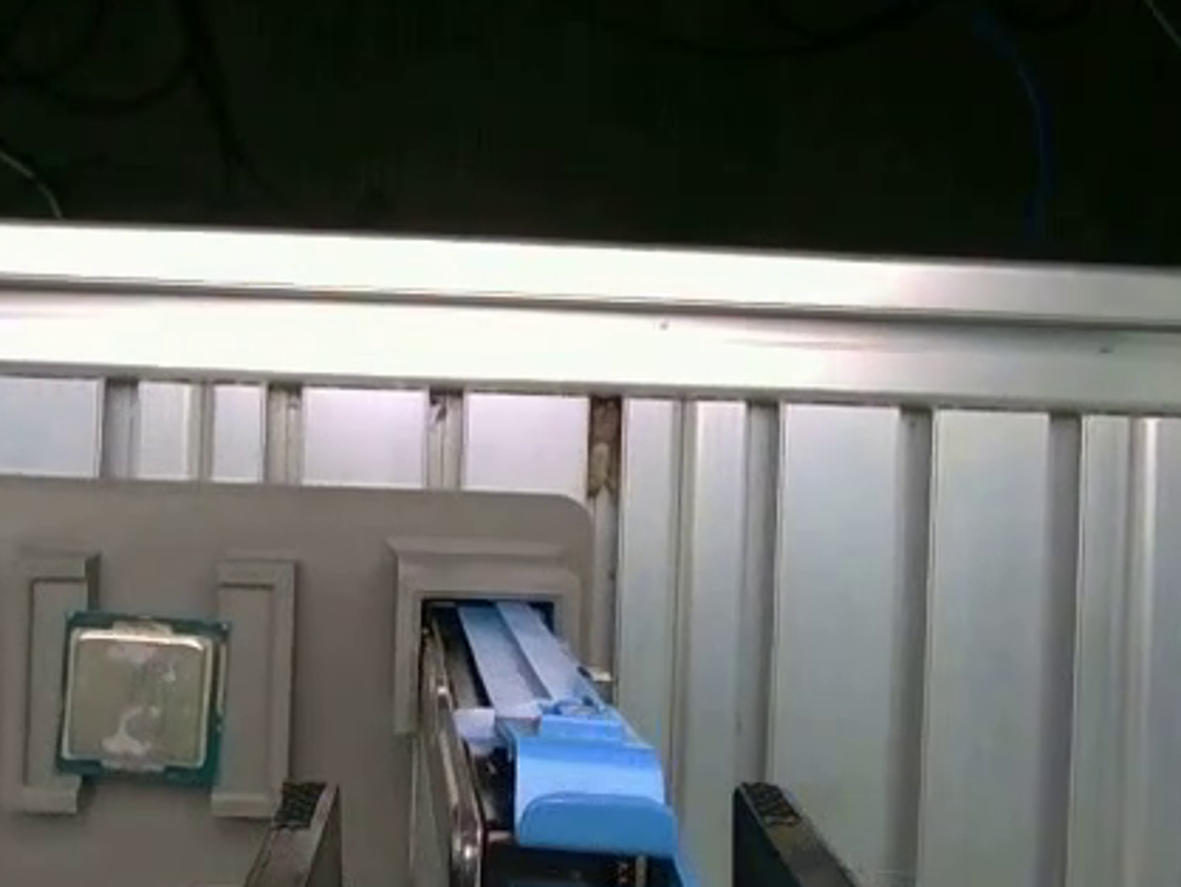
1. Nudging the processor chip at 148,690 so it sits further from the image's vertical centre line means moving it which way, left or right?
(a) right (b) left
(b)
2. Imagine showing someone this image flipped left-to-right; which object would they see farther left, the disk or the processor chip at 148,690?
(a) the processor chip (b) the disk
(b)
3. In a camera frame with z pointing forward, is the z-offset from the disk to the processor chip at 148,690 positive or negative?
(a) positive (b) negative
(a)
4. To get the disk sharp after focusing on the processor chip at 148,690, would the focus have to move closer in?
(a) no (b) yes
(b)
